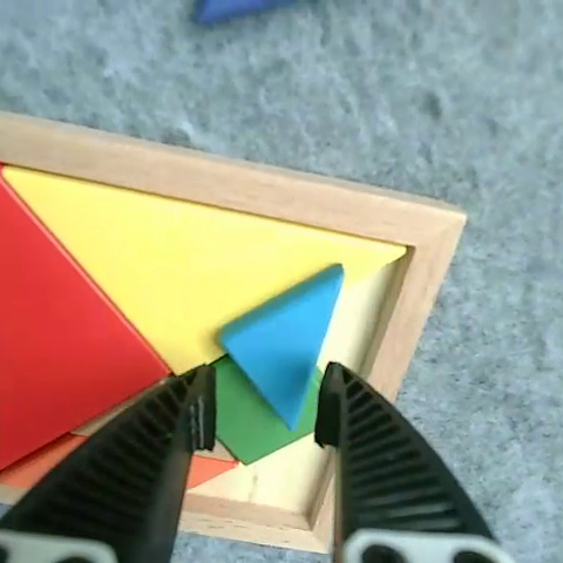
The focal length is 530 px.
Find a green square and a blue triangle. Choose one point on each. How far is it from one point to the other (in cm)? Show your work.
Green square: at (252, 431), depth ≈ 15.7 cm
Blue triangle: at (276, 340), depth ≈ 13.9 cm
Difference in the image plane ≈ 3.0 cm
Depth difference = 15.7 - 13.9 = 1.8 cm
Straight-line distance = √(difference in the image plane² + depth difference²) = √(3.0² + 1.8²) = 3.5 cm
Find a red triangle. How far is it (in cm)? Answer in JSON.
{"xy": [69, 358], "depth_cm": 14.9}
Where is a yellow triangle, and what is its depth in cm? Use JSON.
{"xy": [184, 266], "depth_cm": 13.5}
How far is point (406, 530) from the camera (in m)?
0.08
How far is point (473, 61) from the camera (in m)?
0.12
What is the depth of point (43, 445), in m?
0.16
